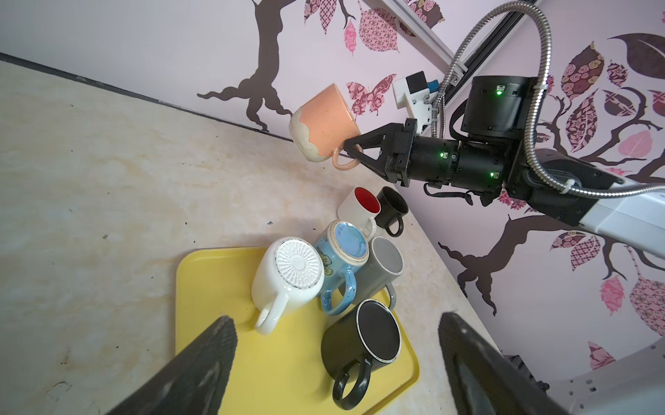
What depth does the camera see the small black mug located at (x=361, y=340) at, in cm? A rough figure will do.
30
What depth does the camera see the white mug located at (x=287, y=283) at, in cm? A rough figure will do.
30
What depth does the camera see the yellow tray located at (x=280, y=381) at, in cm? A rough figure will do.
31
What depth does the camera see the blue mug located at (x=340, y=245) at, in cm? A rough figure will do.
36
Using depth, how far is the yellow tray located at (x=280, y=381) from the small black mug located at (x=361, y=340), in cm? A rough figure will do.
12
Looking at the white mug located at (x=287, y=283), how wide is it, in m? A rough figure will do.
0.08
